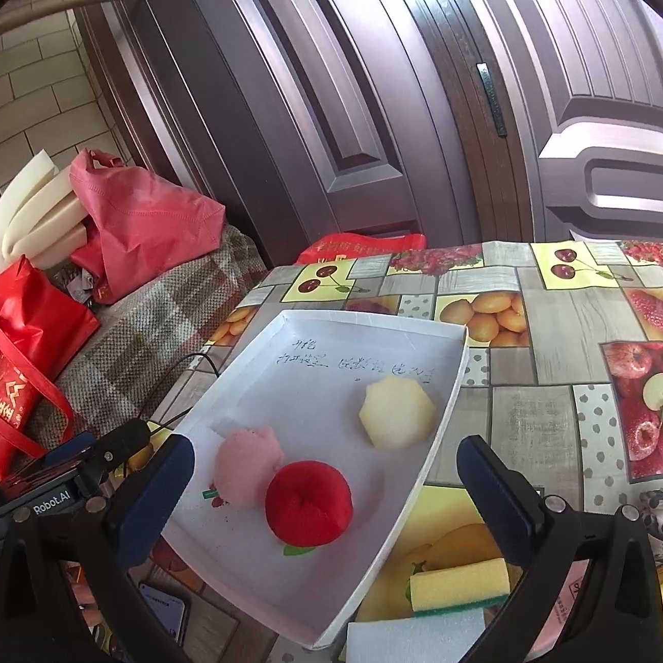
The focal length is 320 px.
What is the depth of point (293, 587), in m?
0.19
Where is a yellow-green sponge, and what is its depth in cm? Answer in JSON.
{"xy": [458, 583], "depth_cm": 12.9}
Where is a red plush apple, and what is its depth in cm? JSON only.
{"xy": [308, 502], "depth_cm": 20.1}
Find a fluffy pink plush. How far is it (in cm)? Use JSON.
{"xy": [244, 461], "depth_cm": 25.2}
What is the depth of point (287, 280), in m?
0.58
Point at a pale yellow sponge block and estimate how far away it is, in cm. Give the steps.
Pixel: (398, 413)
Opposite edges: (363, 428), (429, 396)
Size in the image = √((429 − 363)² + (428 − 396)²) = 73 px
Actual size ≈ 6.4 cm
Distance from the camera = focal length × actual size / size in the image = 320 × 6.4 / 73 = 28.1 cm
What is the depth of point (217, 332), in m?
0.53
